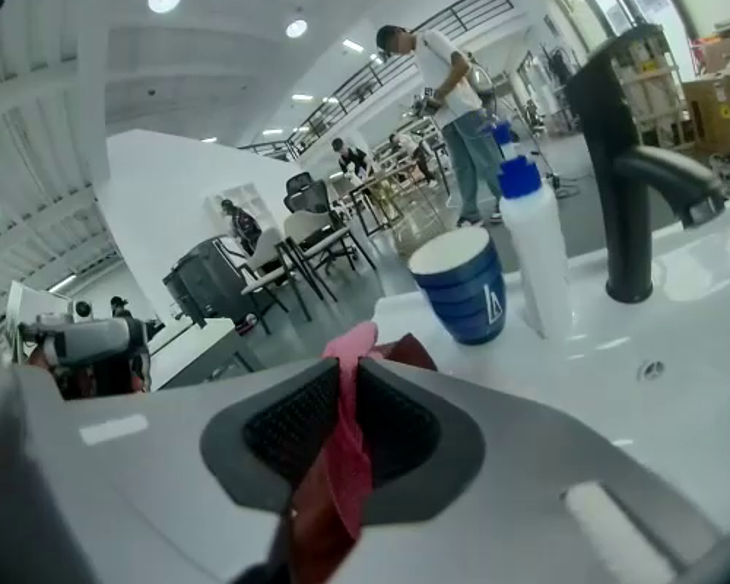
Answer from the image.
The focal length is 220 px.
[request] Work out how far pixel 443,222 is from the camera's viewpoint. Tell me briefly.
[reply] Roughly 6.9 feet.
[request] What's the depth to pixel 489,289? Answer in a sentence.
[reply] That's 0.6 feet.
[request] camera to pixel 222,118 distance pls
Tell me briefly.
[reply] Depth: 17.2 feet.
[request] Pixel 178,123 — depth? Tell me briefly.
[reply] Around 13.7 feet.
